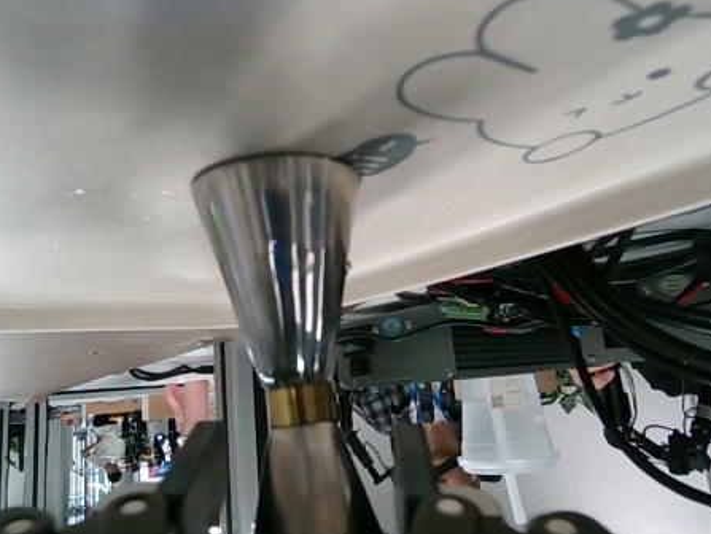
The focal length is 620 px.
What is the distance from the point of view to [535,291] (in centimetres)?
34.0

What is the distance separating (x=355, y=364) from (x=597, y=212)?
342 millimetres

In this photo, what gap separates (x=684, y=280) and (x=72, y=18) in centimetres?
33.1

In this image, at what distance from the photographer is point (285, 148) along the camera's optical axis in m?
0.130

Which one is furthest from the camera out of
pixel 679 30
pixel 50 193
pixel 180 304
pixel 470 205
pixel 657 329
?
pixel 180 304

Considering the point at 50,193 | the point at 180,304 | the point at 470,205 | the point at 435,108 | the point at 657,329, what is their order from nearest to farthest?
the point at 435,108 → the point at 50,193 → the point at 470,205 → the point at 657,329 → the point at 180,304

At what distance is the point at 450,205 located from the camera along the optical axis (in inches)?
7.23

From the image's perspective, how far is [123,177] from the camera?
13.7 centimetres

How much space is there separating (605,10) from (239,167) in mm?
78

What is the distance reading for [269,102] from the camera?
109mm

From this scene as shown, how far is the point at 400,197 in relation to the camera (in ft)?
0.565

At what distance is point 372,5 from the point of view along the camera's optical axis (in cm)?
8.4

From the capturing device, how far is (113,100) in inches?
4.02

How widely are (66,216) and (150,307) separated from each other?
0.147 meters

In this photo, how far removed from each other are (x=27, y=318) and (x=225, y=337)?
18.3 centimetres

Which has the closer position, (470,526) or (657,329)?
(470,526)

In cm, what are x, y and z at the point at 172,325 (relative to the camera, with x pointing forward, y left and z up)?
(31.3, 9.3, -2.9)

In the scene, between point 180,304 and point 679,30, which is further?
point 180,304

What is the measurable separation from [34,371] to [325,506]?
2.069ft

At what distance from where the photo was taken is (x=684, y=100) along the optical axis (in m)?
0.125

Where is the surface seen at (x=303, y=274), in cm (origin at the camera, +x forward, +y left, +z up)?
(14.0, 1.2, -0.2)

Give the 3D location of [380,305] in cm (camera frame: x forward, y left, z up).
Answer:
(44.9, -1.8, -2.8)

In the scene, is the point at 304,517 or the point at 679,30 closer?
the point at 679,30
